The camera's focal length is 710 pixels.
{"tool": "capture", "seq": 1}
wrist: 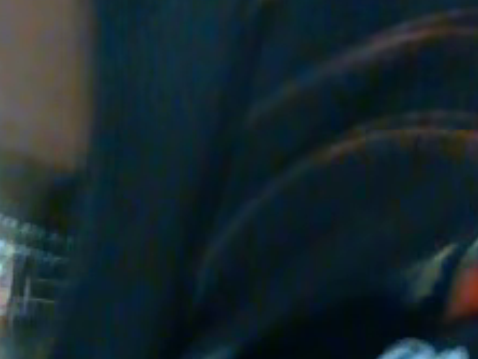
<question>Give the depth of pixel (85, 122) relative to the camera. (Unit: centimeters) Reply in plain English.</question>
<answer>7.6 centimeters, roughly.</answer>
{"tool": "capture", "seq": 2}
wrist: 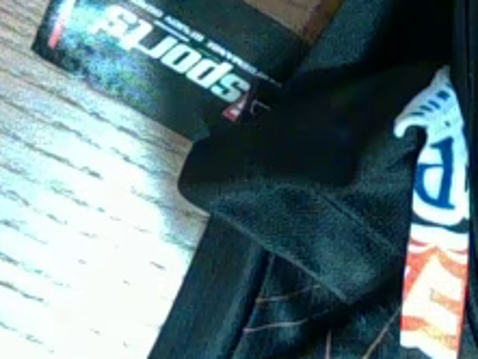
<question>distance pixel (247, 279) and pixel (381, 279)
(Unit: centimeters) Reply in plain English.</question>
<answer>Just about 3.0 centimeters.</answer>
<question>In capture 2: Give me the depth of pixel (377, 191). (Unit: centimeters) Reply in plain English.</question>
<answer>Depth: 12.8 centimeters.</answer>
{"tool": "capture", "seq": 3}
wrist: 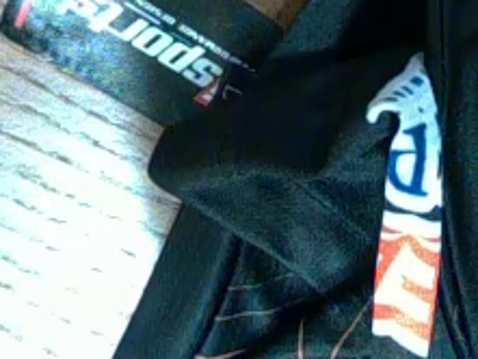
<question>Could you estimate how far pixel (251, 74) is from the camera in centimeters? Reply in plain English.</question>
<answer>Somewhere near 14.7 centimeters.</answer>
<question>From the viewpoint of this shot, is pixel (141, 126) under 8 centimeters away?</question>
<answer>No</answer>
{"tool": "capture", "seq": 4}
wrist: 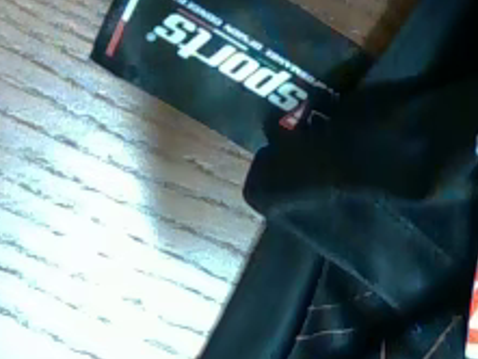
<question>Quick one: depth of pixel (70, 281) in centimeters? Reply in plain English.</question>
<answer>It's about 16.0 centimeters away.</answer>
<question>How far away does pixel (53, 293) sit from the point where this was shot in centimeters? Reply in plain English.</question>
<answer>I'd estimate 16.1 centimeters.</answer>
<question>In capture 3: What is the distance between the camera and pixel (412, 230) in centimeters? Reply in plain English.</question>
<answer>Roughly 12.4 centimeters from the viewpoint.</answer>
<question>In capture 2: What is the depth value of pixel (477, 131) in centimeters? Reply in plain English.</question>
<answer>About 12.6 centimeters.</answer>
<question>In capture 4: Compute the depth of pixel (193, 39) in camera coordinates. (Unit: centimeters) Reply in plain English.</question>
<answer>14.4 centimeters from the camera.</answer>
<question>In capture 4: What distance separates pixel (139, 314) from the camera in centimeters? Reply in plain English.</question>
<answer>16.1 centimeters from the camera.</answer>
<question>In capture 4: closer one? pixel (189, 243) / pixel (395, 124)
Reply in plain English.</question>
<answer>Pixel (395, 124) is closest.</answer>
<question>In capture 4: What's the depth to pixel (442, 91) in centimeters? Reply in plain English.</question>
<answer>I'd estimate 13.5 centimeters.</answer>
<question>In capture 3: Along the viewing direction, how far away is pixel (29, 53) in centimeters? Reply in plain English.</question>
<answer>Looks like 14.9 centimeters.</answer>
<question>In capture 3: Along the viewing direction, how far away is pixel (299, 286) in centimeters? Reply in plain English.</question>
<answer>It's 15.2 centimeters away.</answer>
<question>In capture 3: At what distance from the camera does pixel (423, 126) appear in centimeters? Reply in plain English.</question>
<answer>Looks like 12.3 centimeters.</answer>
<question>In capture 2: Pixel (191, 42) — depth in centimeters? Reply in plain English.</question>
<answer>About 14.7 centimeters from the camera.</answer>
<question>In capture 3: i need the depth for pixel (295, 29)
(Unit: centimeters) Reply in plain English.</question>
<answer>14.1 centimeters, roughly.</answer>
